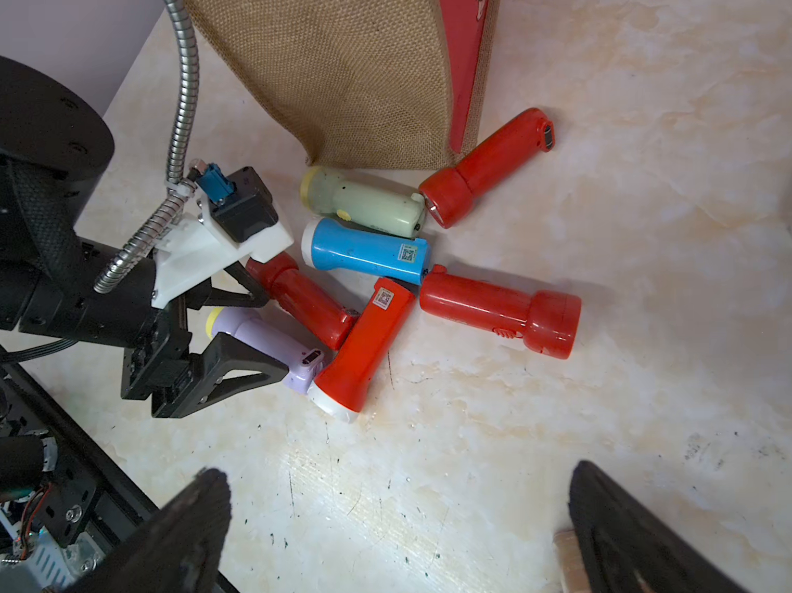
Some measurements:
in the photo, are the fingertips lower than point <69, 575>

no

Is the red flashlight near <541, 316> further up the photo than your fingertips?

yes

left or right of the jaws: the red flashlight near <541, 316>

right

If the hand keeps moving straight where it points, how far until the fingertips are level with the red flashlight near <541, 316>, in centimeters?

15.8 centimeters

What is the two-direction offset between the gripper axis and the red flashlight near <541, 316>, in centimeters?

10.2 centimeters to the right, then 4.3 centimeters down

